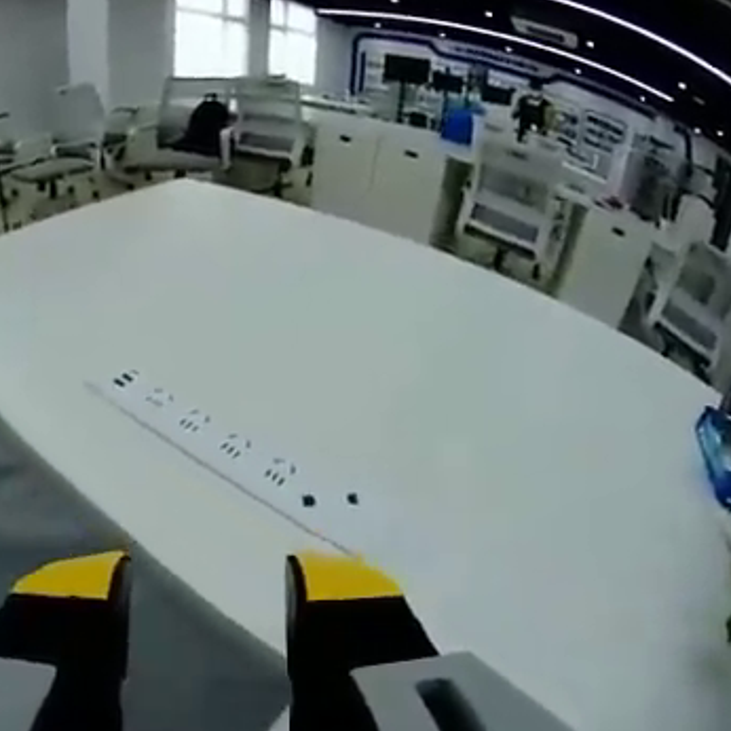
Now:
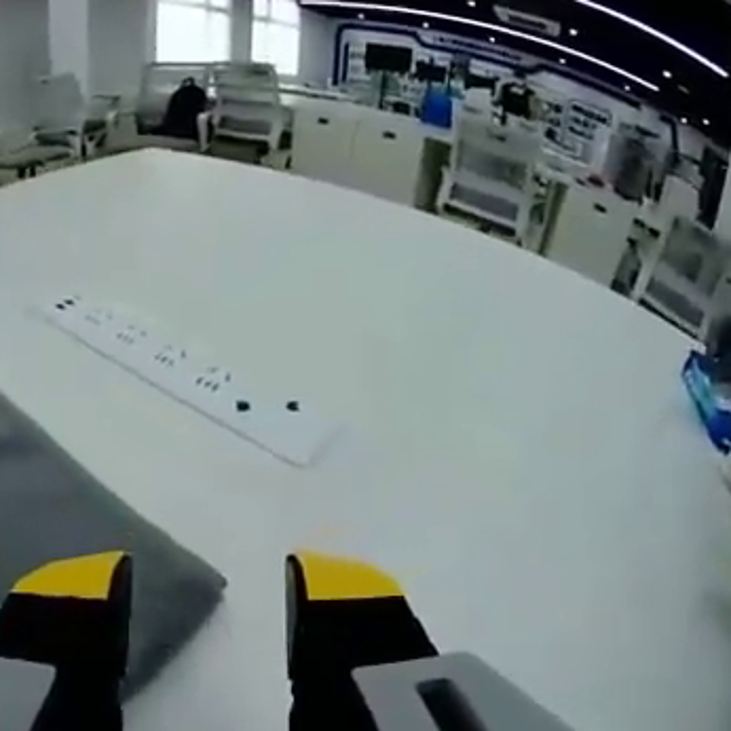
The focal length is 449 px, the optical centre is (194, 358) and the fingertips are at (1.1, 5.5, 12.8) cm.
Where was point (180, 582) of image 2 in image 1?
[228, 677]
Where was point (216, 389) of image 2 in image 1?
[282, 482]
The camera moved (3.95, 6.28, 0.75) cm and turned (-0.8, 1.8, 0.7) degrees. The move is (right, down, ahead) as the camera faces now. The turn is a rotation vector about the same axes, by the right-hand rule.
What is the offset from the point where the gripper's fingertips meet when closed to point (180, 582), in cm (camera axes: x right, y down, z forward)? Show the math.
Match in image 1: (228, 677)
Lens distortion: too large to triangulate
Depth by eye ≈ 19.5 cm
Right of the camera ≈ -0.7 cm
Down from the camera ≈ 10.7 cm
Offset = (right, down, depth) - fingertips = (-0.7, 10.7, 19.5) - (1.1, 5.5, 12.8) = (-1.8, 5.2, 6.7) cm
Would the fingertips close on that exact spot? no
